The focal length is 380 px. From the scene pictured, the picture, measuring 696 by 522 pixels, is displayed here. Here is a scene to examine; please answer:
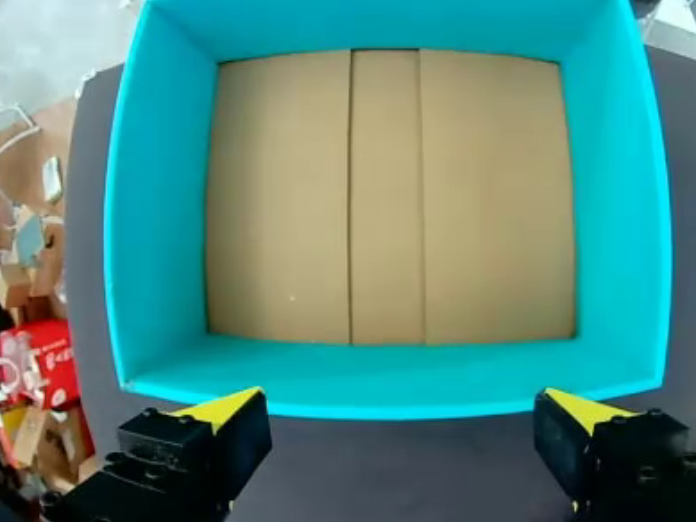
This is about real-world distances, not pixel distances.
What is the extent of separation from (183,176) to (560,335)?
37.6 centimetres

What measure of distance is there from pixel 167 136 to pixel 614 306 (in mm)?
387

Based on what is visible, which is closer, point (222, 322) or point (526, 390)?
point (526, 390)

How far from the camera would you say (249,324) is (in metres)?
0.350

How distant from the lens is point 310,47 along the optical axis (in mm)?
324

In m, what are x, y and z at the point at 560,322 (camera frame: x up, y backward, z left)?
(-0.059, -0.307, -0.195)

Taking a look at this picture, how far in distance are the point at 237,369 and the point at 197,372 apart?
0.101ft

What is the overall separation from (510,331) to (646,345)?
135 mm

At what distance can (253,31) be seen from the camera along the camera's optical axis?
290 mm

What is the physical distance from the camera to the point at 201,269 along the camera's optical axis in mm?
351

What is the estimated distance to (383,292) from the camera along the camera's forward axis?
33.0cm

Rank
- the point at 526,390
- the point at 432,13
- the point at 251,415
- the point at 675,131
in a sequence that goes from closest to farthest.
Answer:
the point at 251,415
the point at 526,390
the point at 432,13
the point at 675,131

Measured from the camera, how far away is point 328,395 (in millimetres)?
222

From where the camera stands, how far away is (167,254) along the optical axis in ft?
0.966

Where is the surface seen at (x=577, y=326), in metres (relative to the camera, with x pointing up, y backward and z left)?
(-0.063, -0.304, -0.211)

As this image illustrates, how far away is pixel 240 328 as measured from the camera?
0.352m

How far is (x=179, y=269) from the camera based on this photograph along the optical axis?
31.4cm

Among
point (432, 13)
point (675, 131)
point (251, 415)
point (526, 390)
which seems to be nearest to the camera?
point (251, 415)

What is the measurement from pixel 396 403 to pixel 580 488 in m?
0.145

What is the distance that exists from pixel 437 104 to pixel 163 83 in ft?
0.801

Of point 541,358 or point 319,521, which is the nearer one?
point 541,358

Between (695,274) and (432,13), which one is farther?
(695,274)

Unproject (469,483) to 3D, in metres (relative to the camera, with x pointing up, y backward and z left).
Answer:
(-0.235, -0.331, -0.118)
